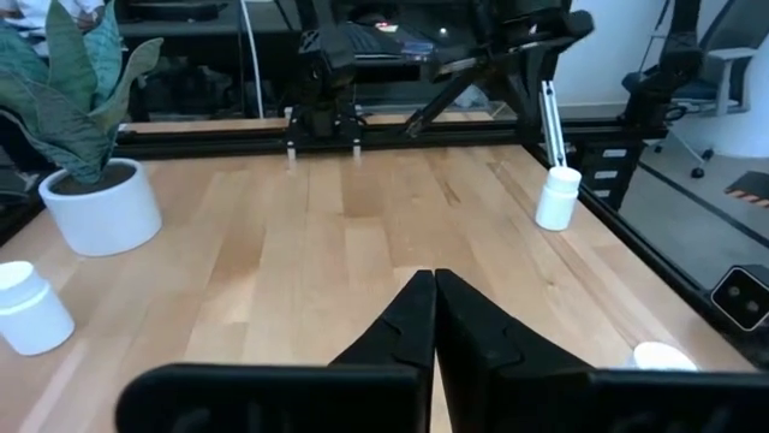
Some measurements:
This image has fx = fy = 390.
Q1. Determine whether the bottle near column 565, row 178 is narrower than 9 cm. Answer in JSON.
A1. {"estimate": true}

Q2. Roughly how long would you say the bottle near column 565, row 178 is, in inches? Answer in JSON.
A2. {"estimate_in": 3.1}

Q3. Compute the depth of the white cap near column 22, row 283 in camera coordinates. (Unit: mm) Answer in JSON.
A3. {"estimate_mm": 289}

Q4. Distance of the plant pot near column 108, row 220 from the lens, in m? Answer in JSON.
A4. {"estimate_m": 0.400}

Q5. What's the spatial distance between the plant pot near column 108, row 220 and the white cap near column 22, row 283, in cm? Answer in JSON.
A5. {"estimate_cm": 12.2}

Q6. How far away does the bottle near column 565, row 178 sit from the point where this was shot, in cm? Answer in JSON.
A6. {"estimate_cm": 44.4}

